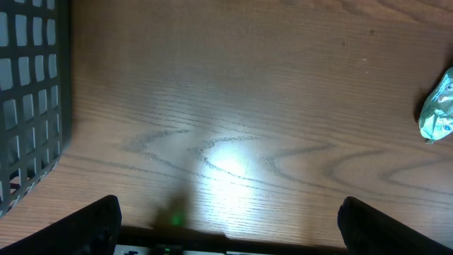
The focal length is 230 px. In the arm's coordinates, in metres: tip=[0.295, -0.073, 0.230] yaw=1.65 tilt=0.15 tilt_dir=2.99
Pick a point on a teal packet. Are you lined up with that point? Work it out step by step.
Teal packet: at (436, 115)
Spot straight below the gripper: (222, 99)
Offset right in the image ≈ 0.280 m
Offset up in the image ≈ -0.011 m
Image right, in the arm's axes = (cos(yaw), sin(yaw)) = (cos(1.65), sin(1.65)) = (-0.079, 0.997)
Image up, in the arm's axes = (-sin(yaw), cos(yaw)) = (-0.997, -0.079)
Move = offset right × image right + offset up × image up = 0.280 × (-0.079, 0.997) + (-0.011) × (-0.997, -0.079) = (-0.011, 0.280) m
Goal = tip + move = (0.295, -0.073) + (-0.011, 0.280) = (0.284, 0.207) m
Distance to move = √((-0.011)² + 0.280²) = 0.280 m
Lined up (within 0.02 m)? 0.280 ≥ 0.02, so no
